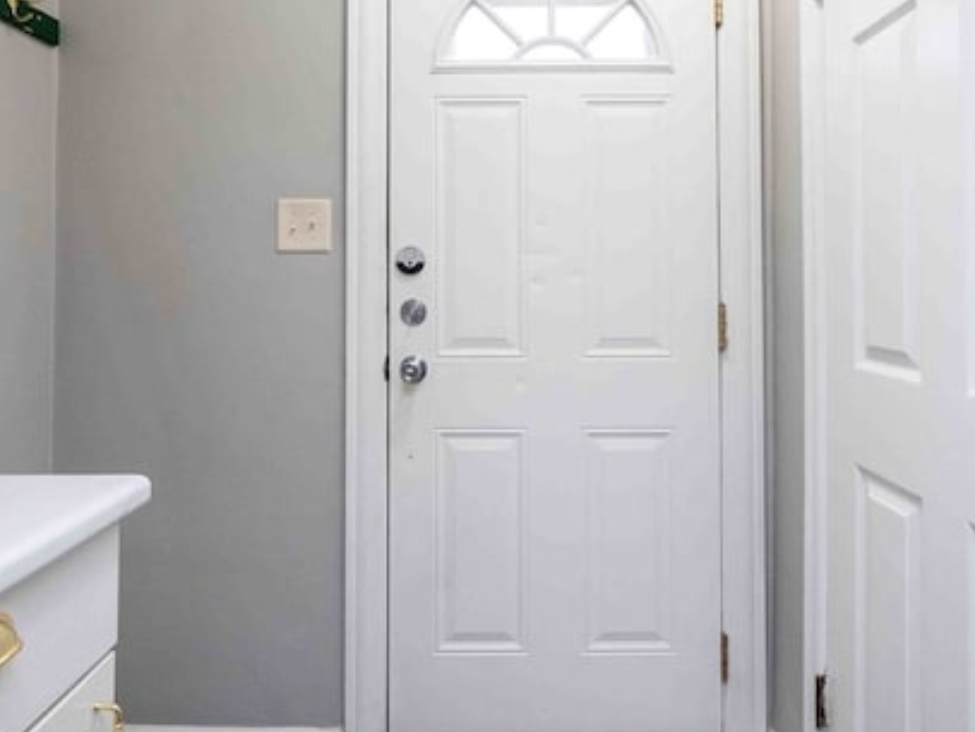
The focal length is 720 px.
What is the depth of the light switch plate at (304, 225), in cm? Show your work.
Edges: (275, 225), (333, 225)
True size ≈ 14.2 cm
Size in pixels = 333 - 275 = 58 px
Distance = focal length * true size / size in pixels = 720 * 14.2 / 58 = 176.3 cm
